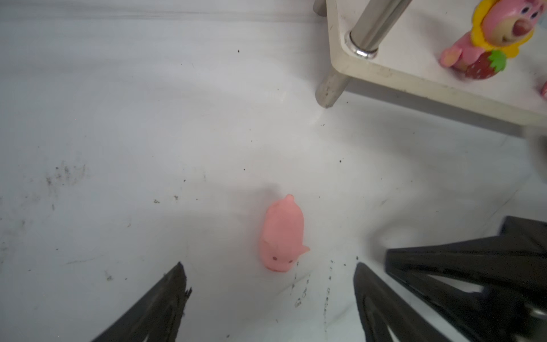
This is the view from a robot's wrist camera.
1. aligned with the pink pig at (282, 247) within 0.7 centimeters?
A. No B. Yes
A
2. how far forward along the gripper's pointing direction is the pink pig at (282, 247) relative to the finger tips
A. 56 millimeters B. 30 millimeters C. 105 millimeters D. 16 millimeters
B
